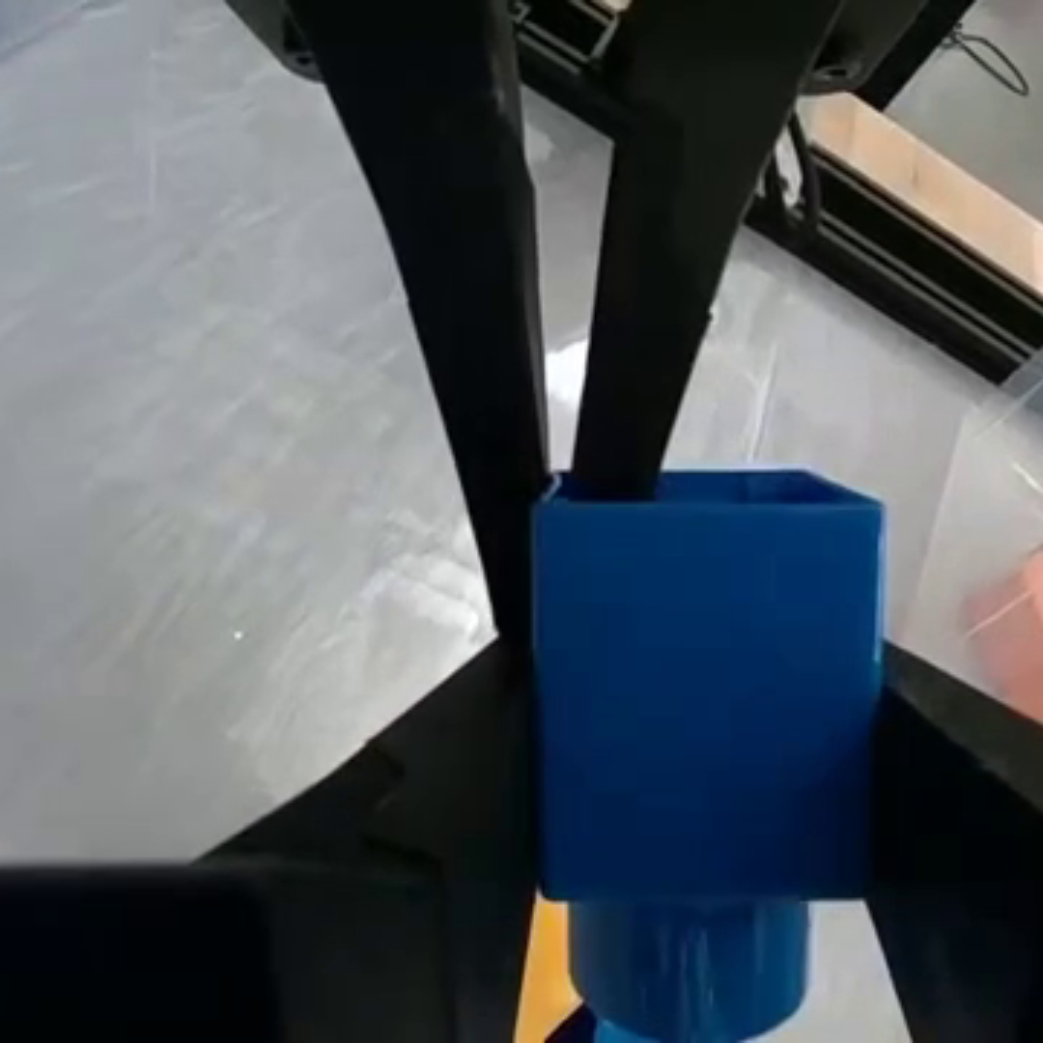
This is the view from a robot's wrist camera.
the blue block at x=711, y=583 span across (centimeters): 3.2
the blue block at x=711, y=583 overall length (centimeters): 4.7
